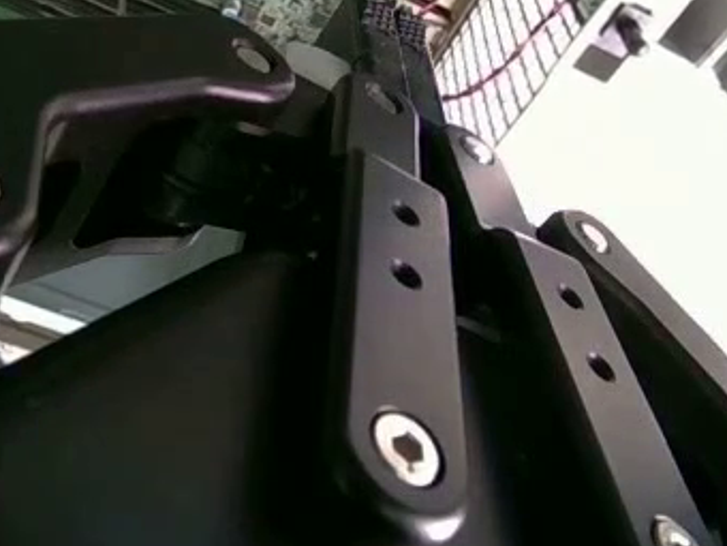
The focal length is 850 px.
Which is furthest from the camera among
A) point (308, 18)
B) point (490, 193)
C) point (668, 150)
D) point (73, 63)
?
point (668, 150)

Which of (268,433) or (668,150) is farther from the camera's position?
(668,150)

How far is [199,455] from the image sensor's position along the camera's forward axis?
0.229ft

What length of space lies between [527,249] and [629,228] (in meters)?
0.362

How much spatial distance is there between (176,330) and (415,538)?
0.093ft

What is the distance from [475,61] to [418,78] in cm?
12.9

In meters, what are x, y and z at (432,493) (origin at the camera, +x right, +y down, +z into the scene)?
(0.005, 0.017, 0.069)

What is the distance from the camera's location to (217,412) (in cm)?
7.4

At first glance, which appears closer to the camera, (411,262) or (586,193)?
(411,262)

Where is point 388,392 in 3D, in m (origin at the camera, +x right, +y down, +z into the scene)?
(0.002, 0.010, 0.075)

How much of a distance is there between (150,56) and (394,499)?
6.3cm

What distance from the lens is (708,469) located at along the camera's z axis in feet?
0.356

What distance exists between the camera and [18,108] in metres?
0.082

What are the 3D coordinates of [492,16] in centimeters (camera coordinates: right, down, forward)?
(4.2, -8.5, 27.7)

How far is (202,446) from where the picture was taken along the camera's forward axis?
71 millimetres

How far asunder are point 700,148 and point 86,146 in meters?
0.381

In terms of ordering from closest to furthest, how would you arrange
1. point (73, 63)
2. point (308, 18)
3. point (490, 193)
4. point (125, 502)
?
point (125, 502) < point (73, 63) < point (490, 193) < point (308, 18)

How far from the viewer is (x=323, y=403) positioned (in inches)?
2.88

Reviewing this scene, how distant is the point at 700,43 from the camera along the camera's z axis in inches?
13.28

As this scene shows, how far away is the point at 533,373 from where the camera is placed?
9.7 centimetres

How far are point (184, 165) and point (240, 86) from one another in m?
0.013

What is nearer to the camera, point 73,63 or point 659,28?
point 73,63

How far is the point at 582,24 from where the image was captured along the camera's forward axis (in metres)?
0.193
